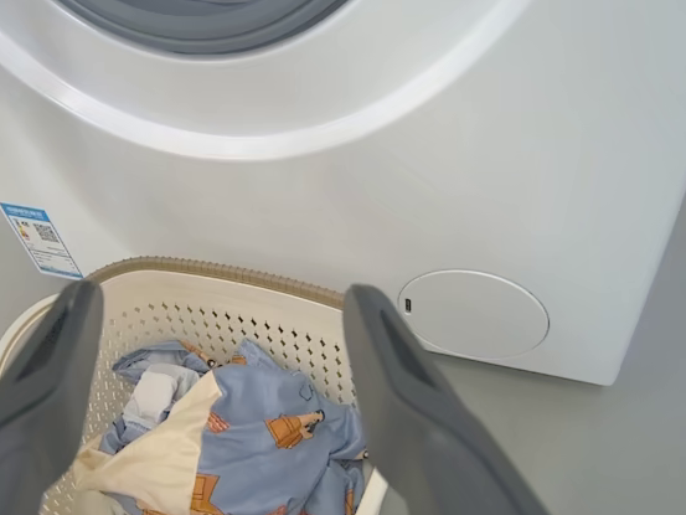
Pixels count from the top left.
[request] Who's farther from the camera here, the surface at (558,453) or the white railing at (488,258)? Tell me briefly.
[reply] I don't see any white railing in this image.
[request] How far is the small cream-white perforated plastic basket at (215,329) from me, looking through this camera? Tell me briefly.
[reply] Close to 51.9 cm.
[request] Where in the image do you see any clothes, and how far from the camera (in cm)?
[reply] (266,462), 42.6 cm
